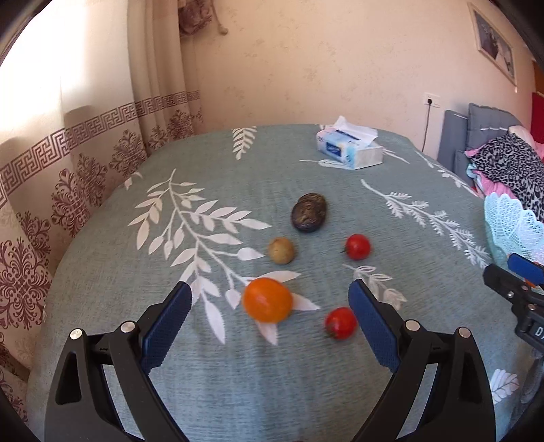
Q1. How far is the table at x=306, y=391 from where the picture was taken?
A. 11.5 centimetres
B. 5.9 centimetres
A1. A.

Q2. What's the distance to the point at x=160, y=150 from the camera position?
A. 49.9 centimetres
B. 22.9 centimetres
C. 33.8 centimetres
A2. A.

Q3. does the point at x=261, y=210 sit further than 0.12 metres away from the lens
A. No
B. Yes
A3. B.

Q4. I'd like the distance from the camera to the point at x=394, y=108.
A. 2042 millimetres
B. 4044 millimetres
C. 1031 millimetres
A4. C.

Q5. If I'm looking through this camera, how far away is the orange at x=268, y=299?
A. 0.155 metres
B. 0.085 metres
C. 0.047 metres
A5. A.

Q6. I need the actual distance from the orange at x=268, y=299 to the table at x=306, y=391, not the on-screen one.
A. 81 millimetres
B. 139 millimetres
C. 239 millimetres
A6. A.

